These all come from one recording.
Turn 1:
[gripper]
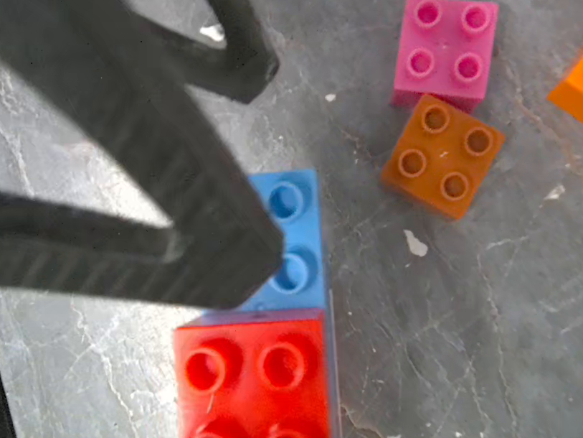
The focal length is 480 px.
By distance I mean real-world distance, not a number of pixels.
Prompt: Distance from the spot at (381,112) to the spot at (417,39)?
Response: 2.9 centimetres.

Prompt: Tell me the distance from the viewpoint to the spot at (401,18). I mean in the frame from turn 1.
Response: 19.7 centimetres.

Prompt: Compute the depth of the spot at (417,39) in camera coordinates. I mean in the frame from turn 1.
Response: 17.6 centimetres.

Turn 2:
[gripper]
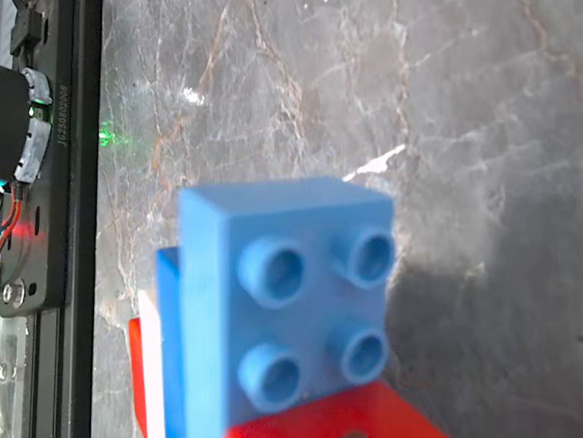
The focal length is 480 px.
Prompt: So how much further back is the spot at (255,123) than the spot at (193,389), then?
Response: 9.2 centimetres.

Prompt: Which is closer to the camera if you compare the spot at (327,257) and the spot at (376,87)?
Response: The spot at (327,257).

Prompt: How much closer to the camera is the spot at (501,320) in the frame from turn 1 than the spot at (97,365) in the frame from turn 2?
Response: 3.9 centimetres.

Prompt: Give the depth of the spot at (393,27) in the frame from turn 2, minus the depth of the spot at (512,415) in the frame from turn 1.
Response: -3.9 centimetres.

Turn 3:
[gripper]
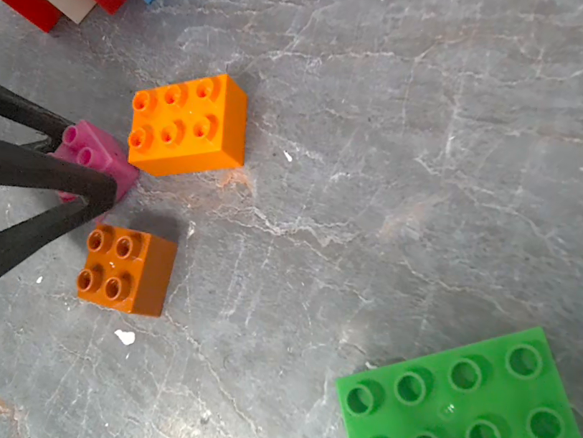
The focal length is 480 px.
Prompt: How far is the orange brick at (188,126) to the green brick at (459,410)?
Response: 14.3 centimetres.

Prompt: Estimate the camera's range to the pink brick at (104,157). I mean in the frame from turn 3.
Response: 22.5 centimetres.

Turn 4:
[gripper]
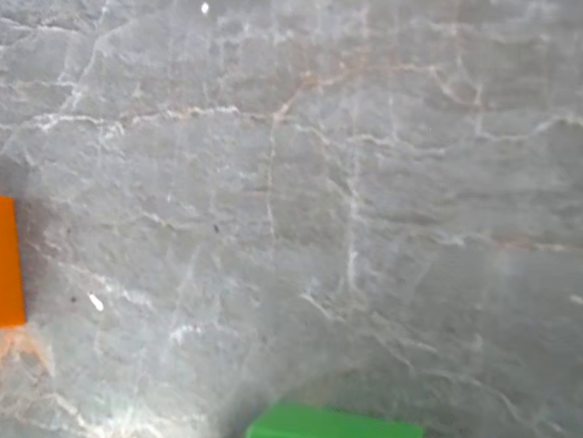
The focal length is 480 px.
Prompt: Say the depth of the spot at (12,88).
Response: 13.1 centimetres.

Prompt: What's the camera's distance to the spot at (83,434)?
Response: 11.6 centimetres.

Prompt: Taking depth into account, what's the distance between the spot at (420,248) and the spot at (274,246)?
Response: 3.2 centimetres.

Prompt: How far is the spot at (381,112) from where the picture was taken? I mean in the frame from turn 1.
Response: 19.5 centimetres.

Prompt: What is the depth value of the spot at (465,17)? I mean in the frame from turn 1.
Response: 17.0 centimetres.

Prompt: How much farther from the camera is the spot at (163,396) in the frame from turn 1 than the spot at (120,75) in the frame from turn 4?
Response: 7.6 centimetres.

